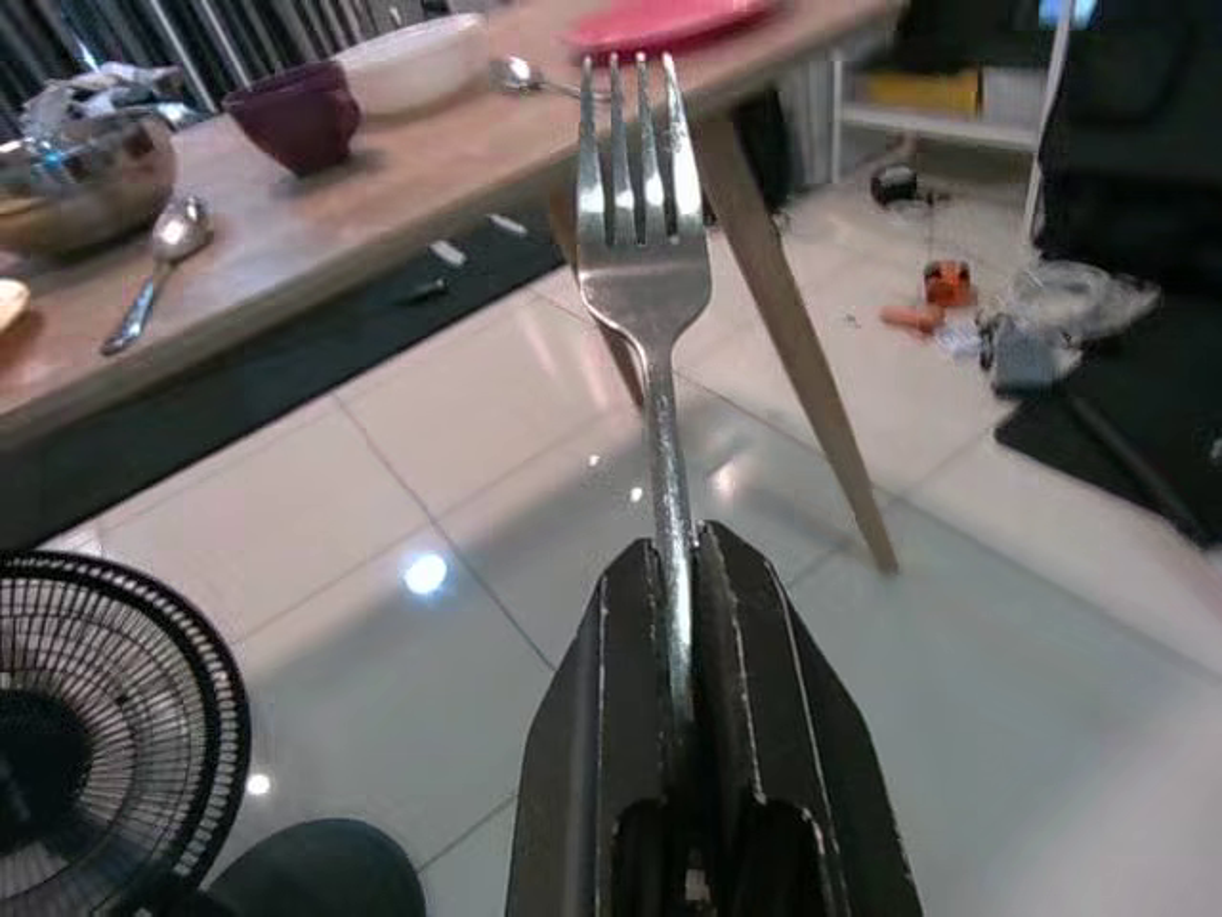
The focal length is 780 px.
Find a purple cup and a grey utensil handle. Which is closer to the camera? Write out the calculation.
Purple cup: pixel (316, 109), depth ≈ 53.9 cm
Grey utensil handle: pixel (128, 329), depth ≈ 41.6 cm
Depths: 41.6 < 53.9
Closer: grey utensil handle
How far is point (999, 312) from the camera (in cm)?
135.6
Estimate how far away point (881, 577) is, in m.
1.006
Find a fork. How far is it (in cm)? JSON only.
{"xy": [646, 285], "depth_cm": 13.2}
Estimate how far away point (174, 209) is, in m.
0.516
